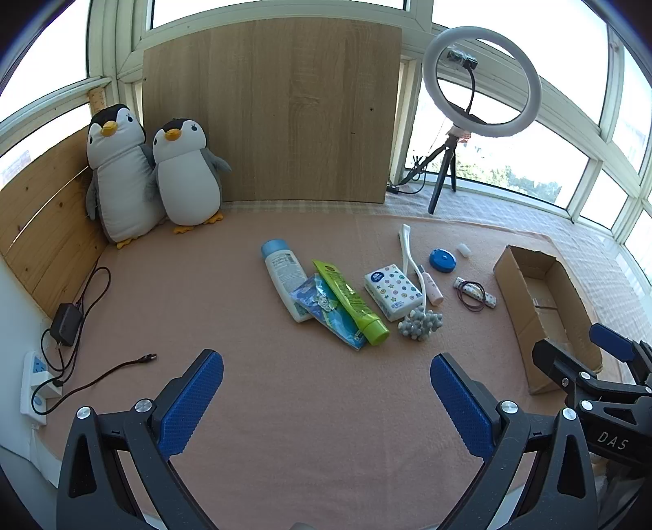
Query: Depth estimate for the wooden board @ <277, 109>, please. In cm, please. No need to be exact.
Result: It's roughly 41 cm from the lens.
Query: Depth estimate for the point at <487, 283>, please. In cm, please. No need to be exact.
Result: It's roughly 39 cm from the lens.
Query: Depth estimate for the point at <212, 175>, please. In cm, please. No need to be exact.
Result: It's roughly 41 cm from the lens.
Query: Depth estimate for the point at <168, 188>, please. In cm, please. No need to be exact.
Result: It's roughly 37 cm from the lens.
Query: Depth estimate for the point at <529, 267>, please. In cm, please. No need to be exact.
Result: It's roughly 39 cm from the lens.
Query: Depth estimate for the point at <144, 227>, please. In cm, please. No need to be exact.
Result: It's roughly 41 cm from the lens.
